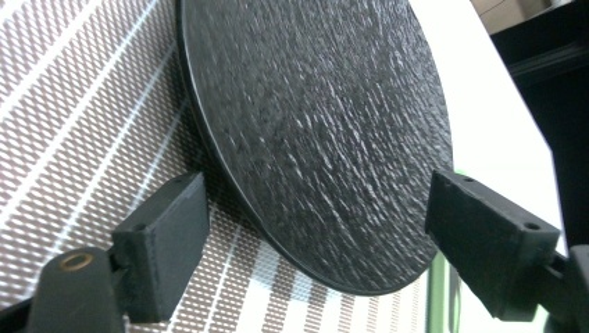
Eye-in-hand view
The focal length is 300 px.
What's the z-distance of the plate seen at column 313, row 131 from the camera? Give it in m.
0.142 metres

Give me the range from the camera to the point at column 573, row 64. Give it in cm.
117.0 centimetres

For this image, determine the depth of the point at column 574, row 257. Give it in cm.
6.1 centimetres

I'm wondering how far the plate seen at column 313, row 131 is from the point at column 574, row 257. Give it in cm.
10.1 centimetres

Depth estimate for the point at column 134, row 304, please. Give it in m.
0.062 metres

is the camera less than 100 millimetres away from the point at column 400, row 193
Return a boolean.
false

